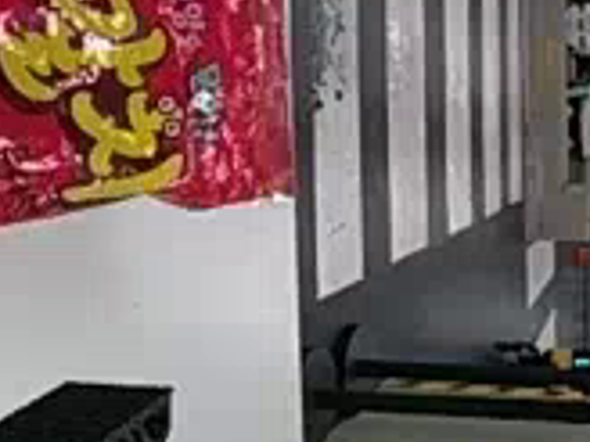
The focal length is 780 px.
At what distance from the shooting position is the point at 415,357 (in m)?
3.60

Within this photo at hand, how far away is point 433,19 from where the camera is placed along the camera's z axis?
3.77 m

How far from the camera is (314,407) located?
8.113ft

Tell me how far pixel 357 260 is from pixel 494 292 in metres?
2.67

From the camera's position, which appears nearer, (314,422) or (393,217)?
(314,422)

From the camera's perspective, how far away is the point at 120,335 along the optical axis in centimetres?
48.4

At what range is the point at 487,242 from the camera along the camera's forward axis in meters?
4.99

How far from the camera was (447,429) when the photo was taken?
269.2 cm

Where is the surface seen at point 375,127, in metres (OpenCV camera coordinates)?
(0.321, -0.366, 3.050)

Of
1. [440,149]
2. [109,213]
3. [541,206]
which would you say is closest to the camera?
[109,213]

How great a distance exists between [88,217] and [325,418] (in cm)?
220.9

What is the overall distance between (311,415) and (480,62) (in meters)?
2.94

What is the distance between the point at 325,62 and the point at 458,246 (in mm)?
2005

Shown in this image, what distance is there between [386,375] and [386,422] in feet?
0.54

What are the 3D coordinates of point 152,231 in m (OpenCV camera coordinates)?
(-0.084, 0.006, 0.509)

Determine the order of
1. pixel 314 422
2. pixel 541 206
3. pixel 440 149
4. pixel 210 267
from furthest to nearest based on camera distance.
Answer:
pixel 541 206 → pixel 440 149 → pixel 314 422 → pixel 210 267

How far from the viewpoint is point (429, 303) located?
3774 mm

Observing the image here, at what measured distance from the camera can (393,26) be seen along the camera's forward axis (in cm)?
320.7

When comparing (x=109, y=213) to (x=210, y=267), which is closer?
(x=109, y=213)

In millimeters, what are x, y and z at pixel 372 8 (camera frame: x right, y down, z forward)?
(301, -823, 2997)

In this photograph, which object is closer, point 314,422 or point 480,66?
point 314,422

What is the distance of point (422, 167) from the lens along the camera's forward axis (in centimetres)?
364.3

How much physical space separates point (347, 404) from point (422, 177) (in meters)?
1.49
